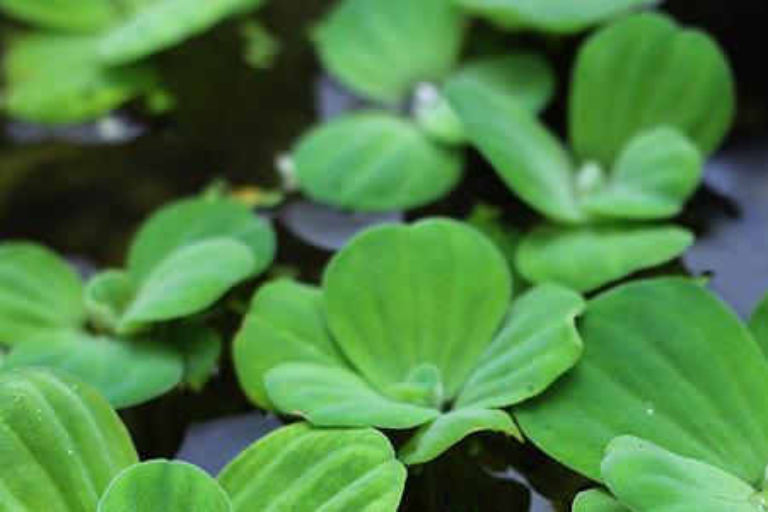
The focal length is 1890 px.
For a 30 mm opening, is the green leaf located at column 417, row 301 narrow enough? no
Could you tell me how long the small young leaf located at column 596, row 253 is in the real world? Answer in mm. 52 mm
Measure the rosette of leaves located at column 408, row 338 for me, longest side. Answer in mm. 97 mm
